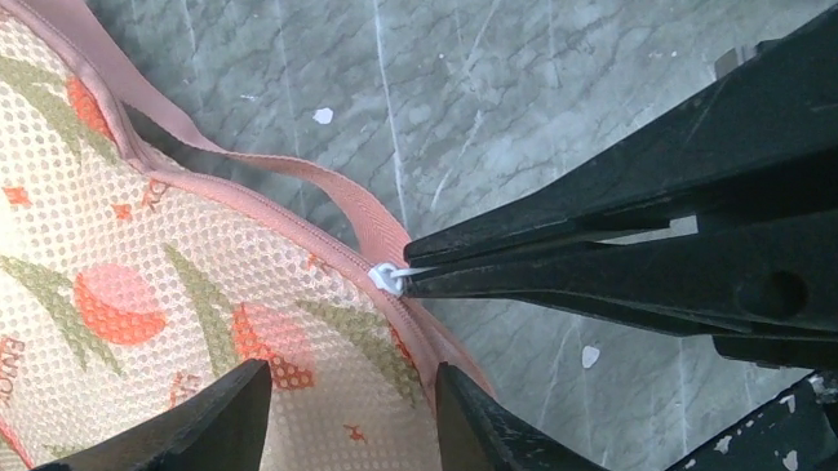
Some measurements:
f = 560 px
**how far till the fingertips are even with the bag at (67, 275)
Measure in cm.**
about 2.6 centimetres

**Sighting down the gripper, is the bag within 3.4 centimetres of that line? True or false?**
false

